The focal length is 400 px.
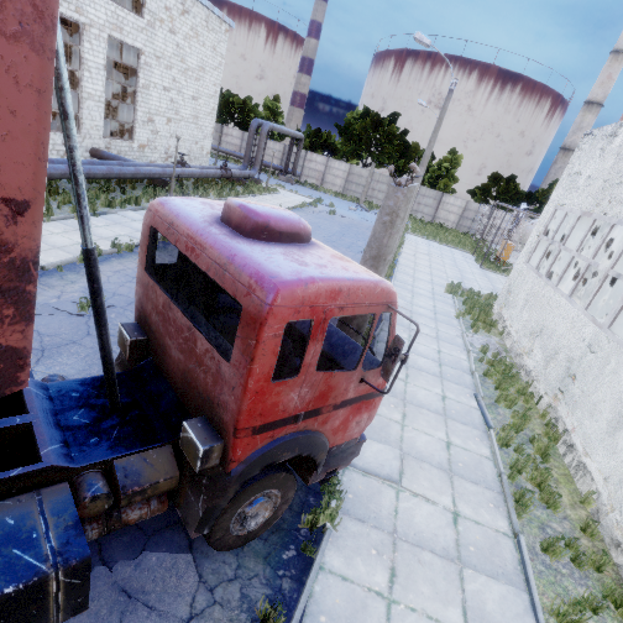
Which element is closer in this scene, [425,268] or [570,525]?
[570,525]

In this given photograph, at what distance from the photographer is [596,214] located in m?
12.6

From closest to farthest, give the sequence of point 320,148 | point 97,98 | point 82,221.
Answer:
point 82,221
point 97,98
point 320,148

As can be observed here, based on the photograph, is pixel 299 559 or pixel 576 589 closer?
pixel 299 559

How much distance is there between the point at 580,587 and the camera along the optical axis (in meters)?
5.92

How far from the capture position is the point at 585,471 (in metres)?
8.24

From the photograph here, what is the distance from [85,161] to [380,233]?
1835cm

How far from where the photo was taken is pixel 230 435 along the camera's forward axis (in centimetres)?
374

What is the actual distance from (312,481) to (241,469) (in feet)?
5.18

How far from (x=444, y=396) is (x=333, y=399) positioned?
6777mm

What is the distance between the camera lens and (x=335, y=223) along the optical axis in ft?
99.8

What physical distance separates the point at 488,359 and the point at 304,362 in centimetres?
1097

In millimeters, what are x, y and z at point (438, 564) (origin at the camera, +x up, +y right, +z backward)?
(-3671, 1834, -5575)

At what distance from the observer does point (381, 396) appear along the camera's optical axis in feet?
17.0

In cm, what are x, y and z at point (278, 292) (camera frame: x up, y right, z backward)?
(15, -27, -327)

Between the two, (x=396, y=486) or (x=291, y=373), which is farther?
(x=396, y=486)

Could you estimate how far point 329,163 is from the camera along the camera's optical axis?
50.3 m

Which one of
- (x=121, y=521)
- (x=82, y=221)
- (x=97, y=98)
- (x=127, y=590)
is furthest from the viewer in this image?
(x=97, y=98)

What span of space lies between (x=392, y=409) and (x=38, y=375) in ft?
23.3

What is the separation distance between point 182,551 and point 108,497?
167 centimetres

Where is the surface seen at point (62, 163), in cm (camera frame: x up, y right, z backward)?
(641, -1089, -1738)

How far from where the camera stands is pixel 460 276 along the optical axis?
25208 millimetres

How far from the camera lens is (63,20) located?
84.3 ft
